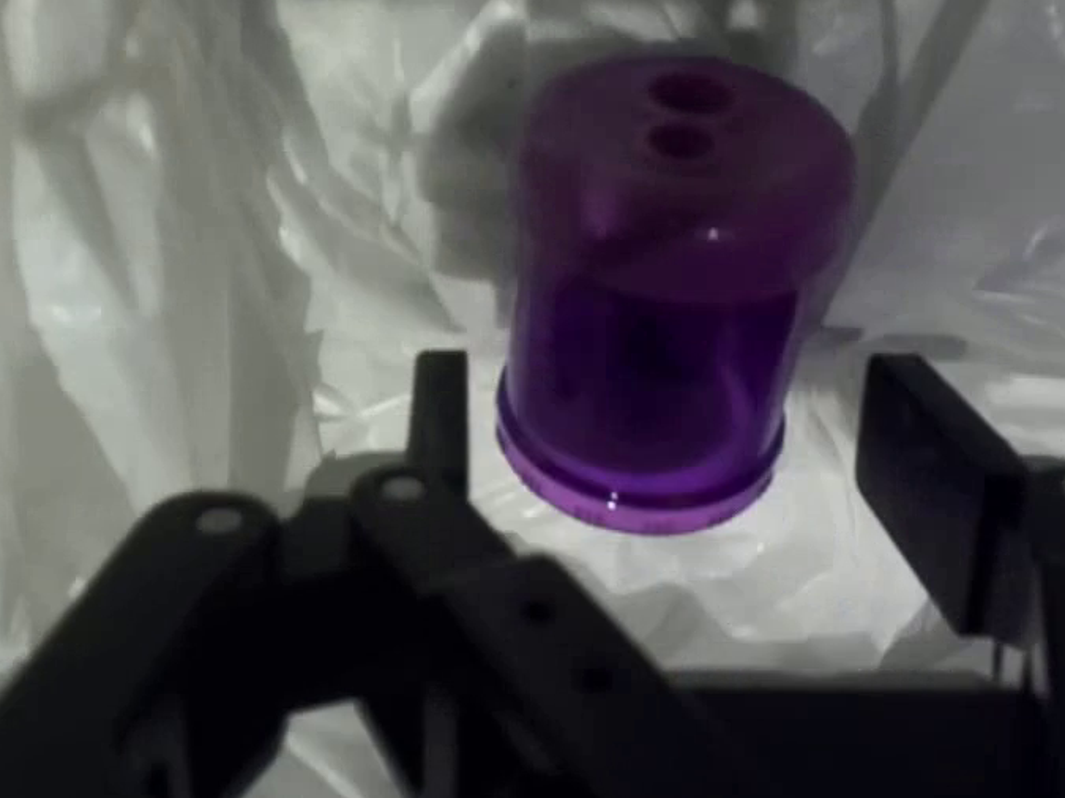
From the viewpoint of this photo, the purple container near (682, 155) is 15.2cm away.
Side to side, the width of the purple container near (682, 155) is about 4.0cm.
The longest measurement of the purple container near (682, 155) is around 7.0cm.
